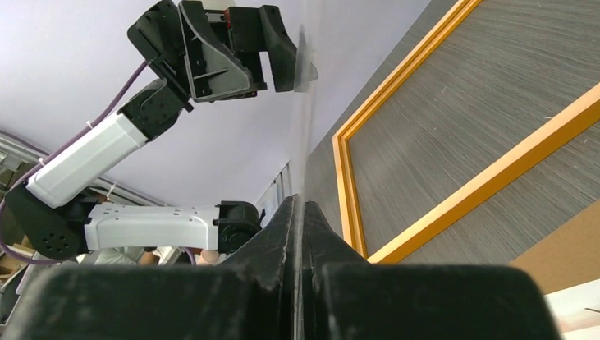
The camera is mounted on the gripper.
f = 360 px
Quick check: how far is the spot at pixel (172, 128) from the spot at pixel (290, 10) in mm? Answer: 379
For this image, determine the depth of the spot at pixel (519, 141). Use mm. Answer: 350
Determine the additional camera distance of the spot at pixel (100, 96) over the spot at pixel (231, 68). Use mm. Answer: 447
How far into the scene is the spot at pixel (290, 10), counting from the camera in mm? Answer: 715
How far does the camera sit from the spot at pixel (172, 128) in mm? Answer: 833
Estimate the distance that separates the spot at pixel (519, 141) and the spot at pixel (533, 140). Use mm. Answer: 35
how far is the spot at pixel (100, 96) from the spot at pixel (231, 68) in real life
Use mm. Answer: 586
